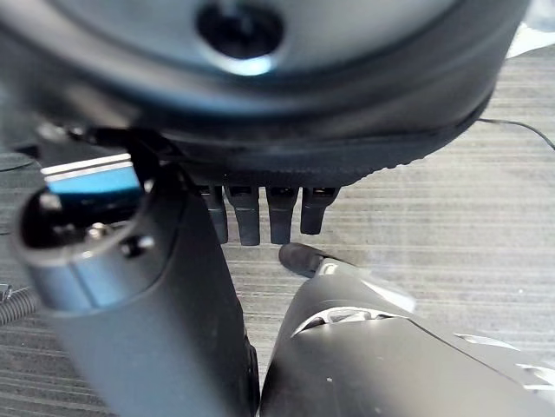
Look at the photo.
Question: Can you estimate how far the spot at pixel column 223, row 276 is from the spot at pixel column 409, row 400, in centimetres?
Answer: Approximately 9.4cm.

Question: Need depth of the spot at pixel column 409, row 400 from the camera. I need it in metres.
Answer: Approximately 0.103m.

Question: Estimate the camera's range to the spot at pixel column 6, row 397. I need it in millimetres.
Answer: Approximately 726mm.

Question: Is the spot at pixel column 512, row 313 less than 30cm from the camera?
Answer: No.

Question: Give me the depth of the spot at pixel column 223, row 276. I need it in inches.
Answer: Approximately 2.6in.

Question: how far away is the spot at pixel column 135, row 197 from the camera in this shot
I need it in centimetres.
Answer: Approximately 4.9cm.

